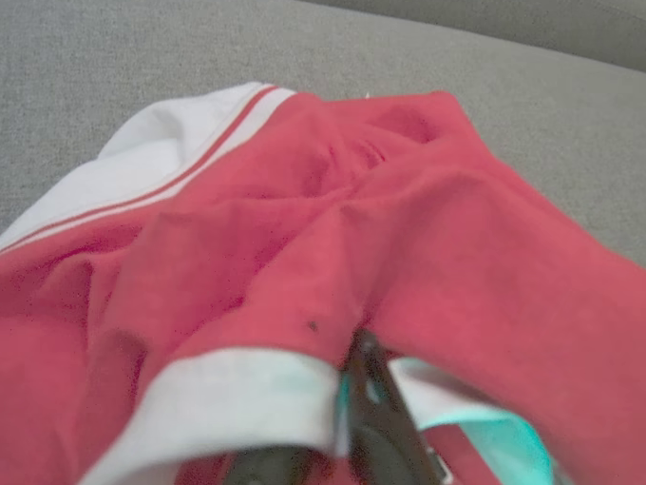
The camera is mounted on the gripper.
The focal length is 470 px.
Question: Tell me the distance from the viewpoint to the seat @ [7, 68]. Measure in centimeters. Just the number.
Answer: 25.2

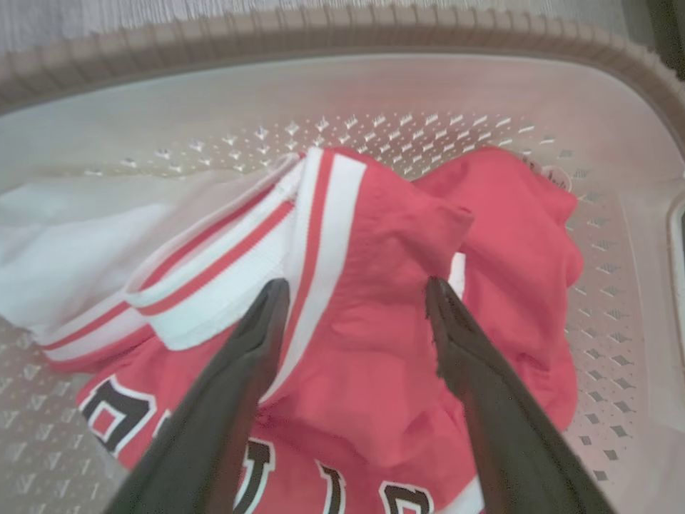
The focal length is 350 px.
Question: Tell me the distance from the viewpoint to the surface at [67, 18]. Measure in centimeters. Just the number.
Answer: 23.9

